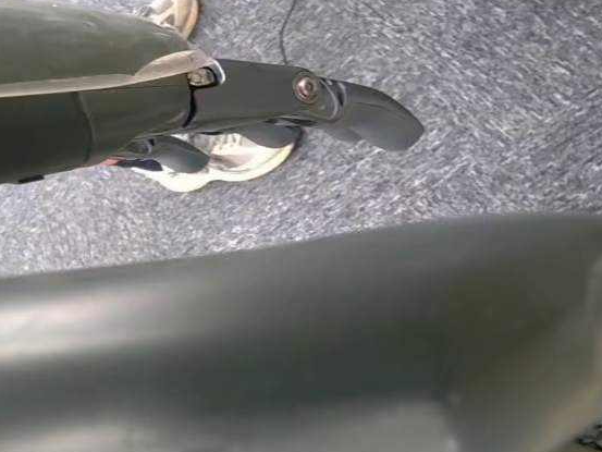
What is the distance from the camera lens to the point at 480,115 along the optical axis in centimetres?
60.8

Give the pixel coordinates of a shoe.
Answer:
(223, 157)

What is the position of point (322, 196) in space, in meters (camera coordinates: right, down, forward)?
(0.031, -0.043, 0.705)

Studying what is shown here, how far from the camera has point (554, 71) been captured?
572 millimetres

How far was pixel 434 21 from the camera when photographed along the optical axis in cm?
65.0

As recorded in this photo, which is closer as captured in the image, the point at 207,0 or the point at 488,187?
the point at 488,187

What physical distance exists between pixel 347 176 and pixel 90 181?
61.7cm

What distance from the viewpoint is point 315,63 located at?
741 mm

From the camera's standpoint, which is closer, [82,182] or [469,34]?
[469,34]

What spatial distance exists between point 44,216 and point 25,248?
10.5 cm

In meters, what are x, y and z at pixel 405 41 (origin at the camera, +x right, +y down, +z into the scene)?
(0.143, -0.254, 0.668)

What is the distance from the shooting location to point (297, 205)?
725 mm

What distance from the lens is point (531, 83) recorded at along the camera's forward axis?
0.583 m

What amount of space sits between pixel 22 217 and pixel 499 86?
109.5cm

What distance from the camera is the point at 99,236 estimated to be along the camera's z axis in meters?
0.964

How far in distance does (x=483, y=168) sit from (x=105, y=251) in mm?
732

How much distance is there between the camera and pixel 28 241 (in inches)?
43.54
